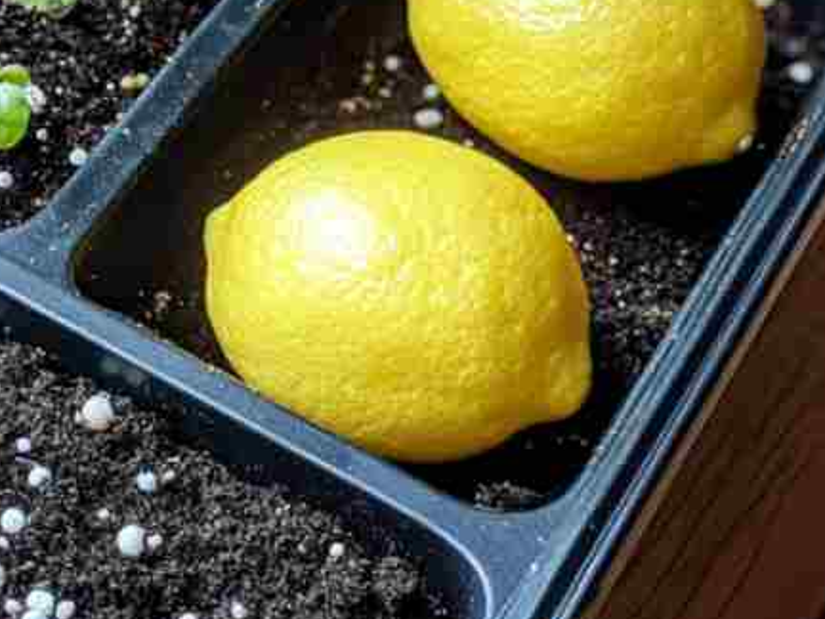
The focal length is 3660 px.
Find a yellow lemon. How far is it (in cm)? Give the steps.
Position in the image: (400, 297)
Endpoints: (205, 228), (587, 358)
Apparent size = √((587 − 205)² + (358 − 228)²) = 404 px
Actual size ≈ 8.5 cm
Depth = focal length × actual size / apparent size = 3660 × 8.5 / 404 = 77.0 cm
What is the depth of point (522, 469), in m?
0.800
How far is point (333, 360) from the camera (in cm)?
77.4
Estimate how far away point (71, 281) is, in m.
0.800
